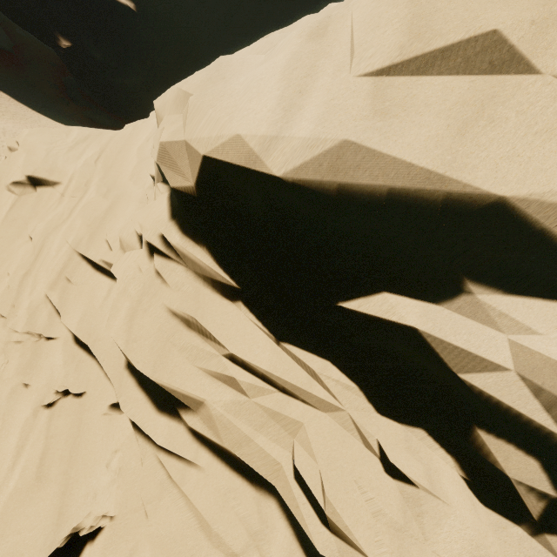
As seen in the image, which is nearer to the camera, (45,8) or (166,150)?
(166,150)

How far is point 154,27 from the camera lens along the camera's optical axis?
1241 inches

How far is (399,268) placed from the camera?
3420 mm

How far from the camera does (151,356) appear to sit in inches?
220

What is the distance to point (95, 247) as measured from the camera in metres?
9.43

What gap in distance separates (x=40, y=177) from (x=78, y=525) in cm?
1349

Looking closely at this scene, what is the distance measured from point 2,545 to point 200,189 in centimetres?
848

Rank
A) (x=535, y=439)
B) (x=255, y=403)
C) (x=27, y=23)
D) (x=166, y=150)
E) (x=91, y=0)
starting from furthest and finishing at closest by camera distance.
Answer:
1. (x=91, y=0)
2. (x=27, y=23)
3. (x=255, y=403)
4. (x=166, y=150)
5. (x=535, y=439)

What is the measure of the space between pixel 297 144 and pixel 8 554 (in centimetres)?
967

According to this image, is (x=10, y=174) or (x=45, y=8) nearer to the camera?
(x=10, y=174)

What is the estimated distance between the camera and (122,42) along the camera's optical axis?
3306 centimetres

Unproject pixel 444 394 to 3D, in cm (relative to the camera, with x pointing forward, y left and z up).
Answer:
(387, -230, -161)

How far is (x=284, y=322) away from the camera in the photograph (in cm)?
498

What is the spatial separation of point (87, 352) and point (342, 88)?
10091 mm

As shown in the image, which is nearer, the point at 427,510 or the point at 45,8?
the point at 427,510

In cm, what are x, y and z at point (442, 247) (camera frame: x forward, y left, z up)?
(304, -179, 34)

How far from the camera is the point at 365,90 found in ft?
9.89

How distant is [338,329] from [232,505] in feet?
15.2

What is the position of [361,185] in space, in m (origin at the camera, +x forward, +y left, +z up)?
(2.98, -0.89, 0.99)

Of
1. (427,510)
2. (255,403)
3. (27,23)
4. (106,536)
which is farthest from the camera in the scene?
(27,23)

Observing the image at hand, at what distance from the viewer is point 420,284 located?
3.41 metres

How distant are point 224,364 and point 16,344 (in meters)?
8.54

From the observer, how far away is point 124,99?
3494 cm
